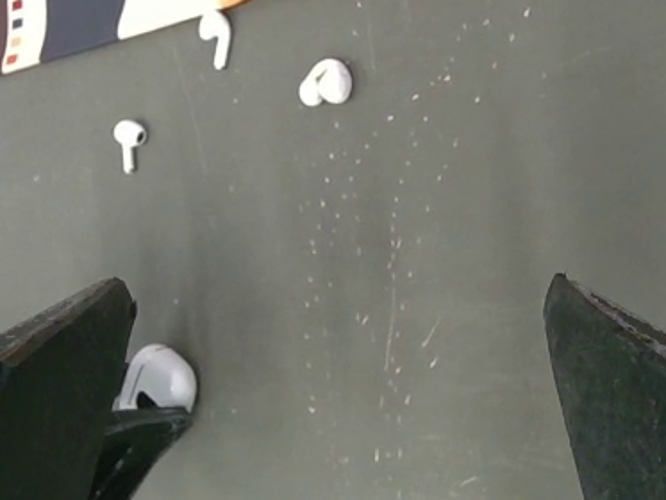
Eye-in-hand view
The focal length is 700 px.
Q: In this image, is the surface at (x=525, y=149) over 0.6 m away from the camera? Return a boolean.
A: false
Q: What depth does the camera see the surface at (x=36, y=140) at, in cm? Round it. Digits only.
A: 50
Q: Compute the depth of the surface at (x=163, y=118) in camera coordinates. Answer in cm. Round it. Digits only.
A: 42
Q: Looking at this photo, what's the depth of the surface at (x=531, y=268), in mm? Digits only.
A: 282
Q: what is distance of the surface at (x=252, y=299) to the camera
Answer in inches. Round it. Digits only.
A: 15
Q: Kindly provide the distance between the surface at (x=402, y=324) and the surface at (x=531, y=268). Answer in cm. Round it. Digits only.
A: 7
